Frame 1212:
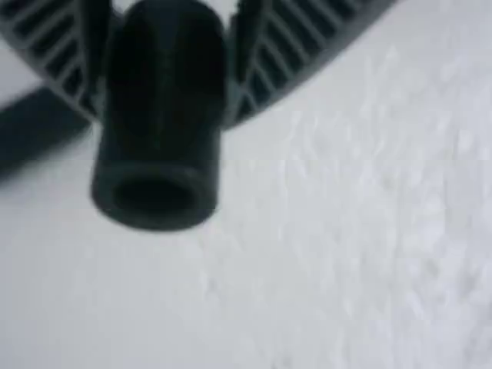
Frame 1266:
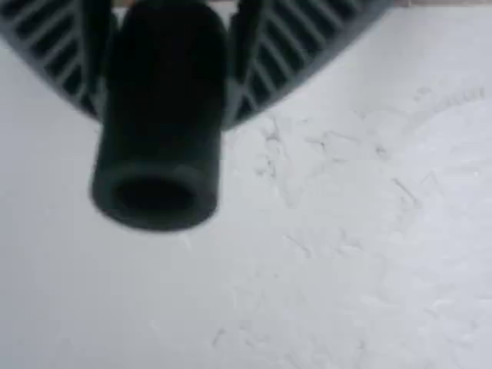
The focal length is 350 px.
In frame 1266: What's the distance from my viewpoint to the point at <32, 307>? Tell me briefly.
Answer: About 27.3 centimeters.
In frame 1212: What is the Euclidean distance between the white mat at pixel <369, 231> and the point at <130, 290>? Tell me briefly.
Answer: Around 16.8 centimeters.
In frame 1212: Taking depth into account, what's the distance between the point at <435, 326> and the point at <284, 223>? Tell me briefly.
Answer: Just about 13.6 centimeters.
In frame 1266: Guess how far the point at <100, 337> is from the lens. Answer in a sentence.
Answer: The depth is 27.0 centimeters.
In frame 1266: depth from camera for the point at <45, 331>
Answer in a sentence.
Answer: The camera is 27.3 centimeters from the point at <45, 331>.
